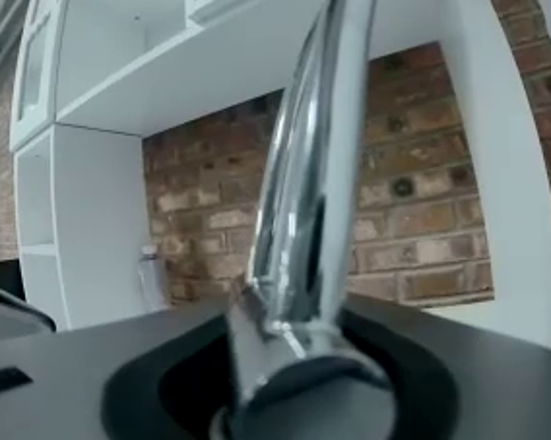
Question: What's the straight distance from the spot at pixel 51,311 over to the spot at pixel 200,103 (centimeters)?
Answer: 67.1cm.

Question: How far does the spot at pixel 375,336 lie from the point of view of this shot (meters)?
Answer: 0.080m.

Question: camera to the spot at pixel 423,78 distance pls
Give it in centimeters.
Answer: 44.0cm.

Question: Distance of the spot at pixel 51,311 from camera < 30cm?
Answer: No.

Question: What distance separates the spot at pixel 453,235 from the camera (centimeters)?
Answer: 46.3cm.

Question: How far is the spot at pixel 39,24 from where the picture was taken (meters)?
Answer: 0.529m.

